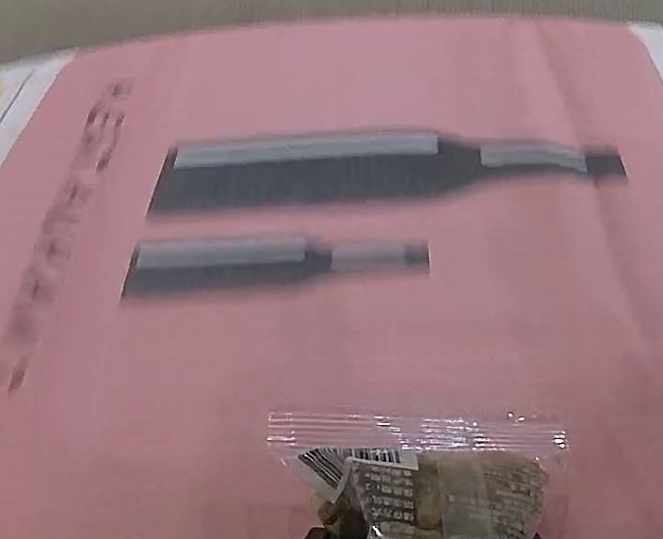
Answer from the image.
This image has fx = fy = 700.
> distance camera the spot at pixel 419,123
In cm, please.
Estimated at 27.1cm.
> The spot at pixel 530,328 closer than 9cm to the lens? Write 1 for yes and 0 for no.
0
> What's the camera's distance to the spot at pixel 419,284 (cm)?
Maybe 21.5cm.
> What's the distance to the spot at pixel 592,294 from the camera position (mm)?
Maybe 206mm.
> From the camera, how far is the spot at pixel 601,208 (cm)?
I'd estimate 23.1cm.
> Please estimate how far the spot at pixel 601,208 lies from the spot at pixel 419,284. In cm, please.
About 7.3cm, straight-line.
